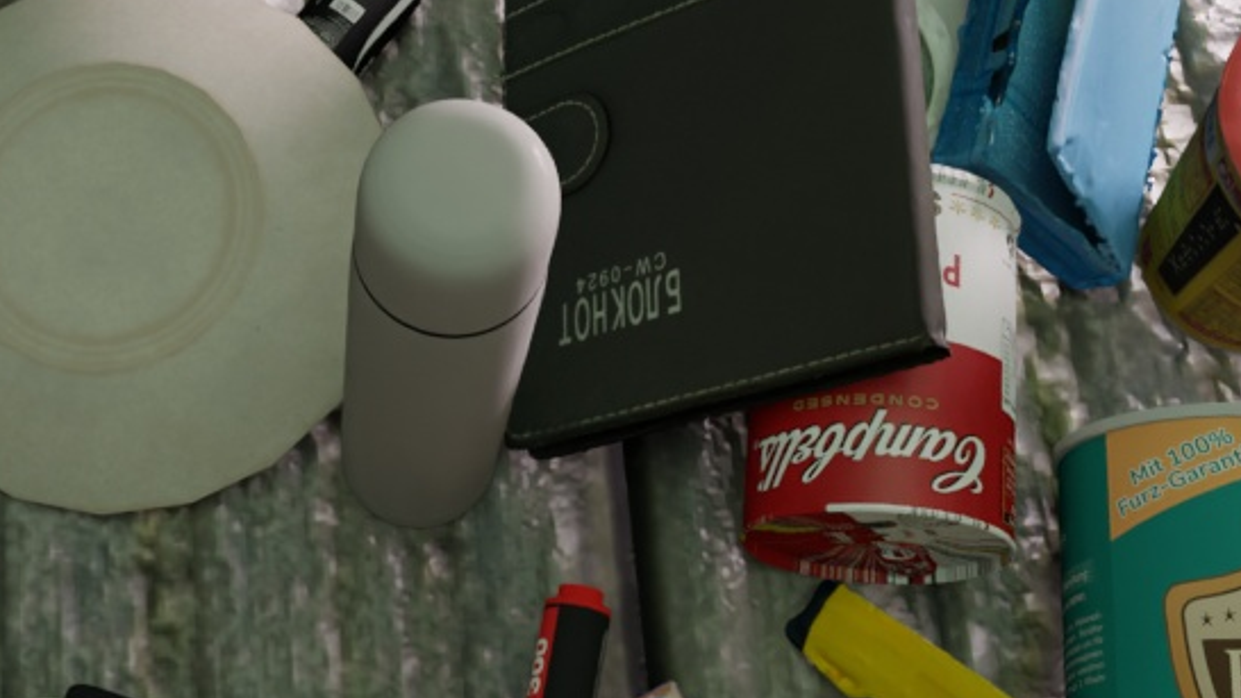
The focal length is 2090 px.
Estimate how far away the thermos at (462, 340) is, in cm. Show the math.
Opposite edges: (468, 99), (427, 529)
Actual size across the view ≈ 12.4 cm
Size in pixels = √((468 − 427)² + (529 − 99)²) = 432 px
Depth = focal length × actual size / size in pixels = 2090 × 12.4 / 432 = 60.0 cm
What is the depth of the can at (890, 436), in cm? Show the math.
Opposite edges: (938, 165), (925, 584)
Actual size across the view ≈ 13.6 cm
Size in pixels = √((938 − 925)² + (584 − 165)²) = 419 px
Depth = focal length × actual size / size in pixels = 2090 × 13.6 / 419 = 67.8 cm
